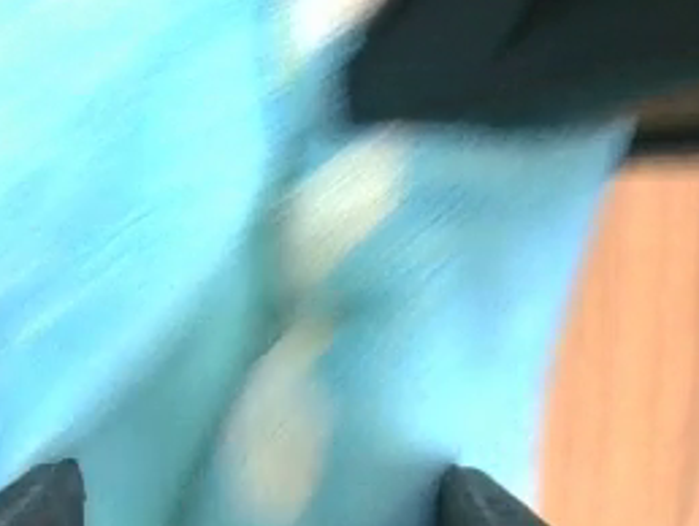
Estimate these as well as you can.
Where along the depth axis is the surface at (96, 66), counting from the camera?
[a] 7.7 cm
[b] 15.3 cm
b
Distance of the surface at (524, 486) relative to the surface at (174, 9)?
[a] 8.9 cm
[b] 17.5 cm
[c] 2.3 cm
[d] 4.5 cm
a
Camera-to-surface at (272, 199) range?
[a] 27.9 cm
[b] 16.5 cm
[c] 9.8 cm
b
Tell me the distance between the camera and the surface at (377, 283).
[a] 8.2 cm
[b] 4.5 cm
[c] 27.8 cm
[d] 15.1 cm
d
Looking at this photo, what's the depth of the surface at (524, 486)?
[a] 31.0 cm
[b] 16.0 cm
b
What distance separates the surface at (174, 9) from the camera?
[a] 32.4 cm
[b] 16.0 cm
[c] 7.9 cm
b
